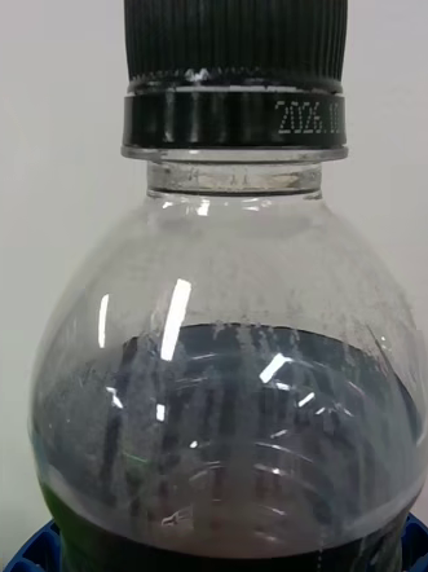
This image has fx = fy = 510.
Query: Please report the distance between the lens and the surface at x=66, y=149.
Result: 28.1 centimeters
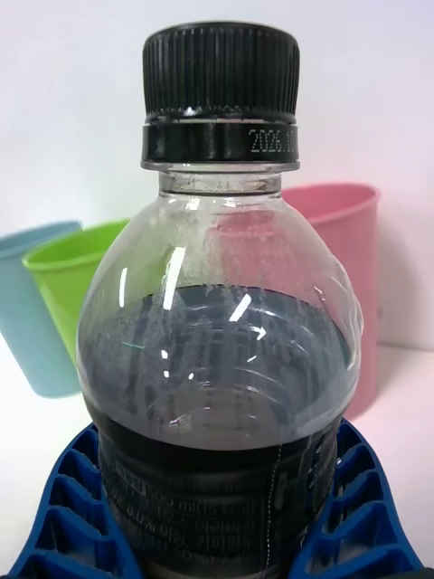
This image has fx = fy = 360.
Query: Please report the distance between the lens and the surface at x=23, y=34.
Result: 54.2 centimeters
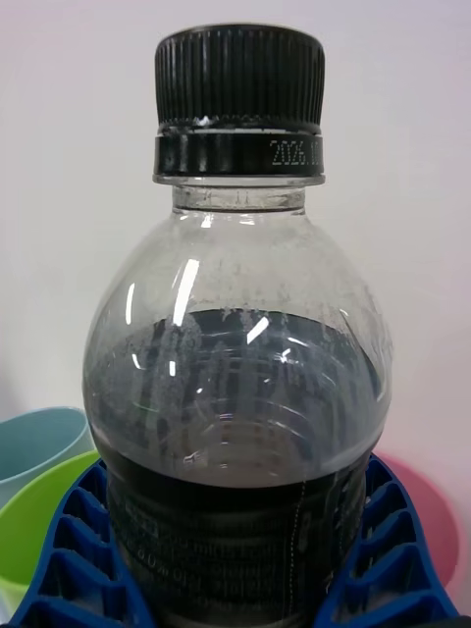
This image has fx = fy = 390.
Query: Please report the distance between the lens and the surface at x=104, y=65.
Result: 43.2 centimeters
